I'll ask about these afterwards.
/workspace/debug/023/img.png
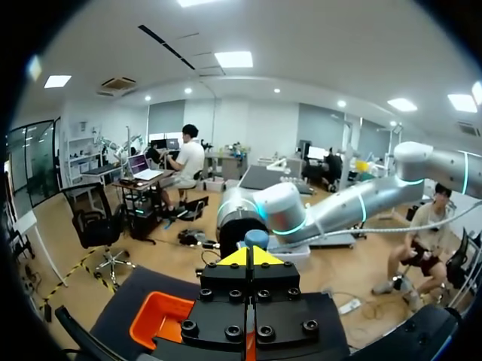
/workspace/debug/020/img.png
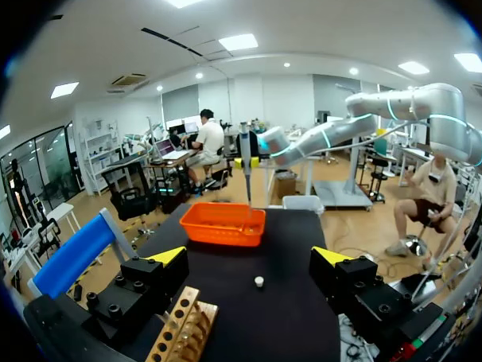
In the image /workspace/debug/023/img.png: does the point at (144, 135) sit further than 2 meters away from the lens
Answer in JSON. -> {"value": true}
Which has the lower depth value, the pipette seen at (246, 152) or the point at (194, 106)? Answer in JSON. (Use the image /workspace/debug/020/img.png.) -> {"value": "pipette seen at (246, 152)"}
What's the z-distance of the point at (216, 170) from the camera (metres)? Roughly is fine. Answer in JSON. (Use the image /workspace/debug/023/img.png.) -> {"value_m": 3.7}
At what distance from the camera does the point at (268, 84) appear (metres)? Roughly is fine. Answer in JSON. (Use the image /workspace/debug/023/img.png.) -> {"value_m": 3.1}
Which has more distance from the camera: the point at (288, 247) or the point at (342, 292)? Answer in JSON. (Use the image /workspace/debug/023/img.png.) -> {"value": "point at (342, 292)"}
